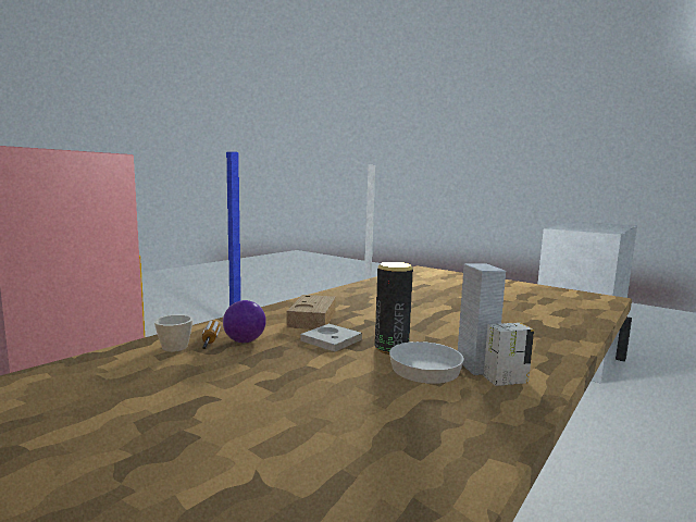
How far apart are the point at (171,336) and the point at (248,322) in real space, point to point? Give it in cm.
about 11.1 cm
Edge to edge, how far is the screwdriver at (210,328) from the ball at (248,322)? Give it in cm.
about 1.5 cm
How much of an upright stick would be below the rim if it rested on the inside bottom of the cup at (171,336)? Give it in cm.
about 3.8 cm
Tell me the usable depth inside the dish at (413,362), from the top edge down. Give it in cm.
about 1.6 cm
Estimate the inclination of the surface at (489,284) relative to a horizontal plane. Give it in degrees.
about 90°
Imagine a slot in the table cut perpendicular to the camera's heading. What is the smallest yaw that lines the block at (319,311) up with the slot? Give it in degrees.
about 83°
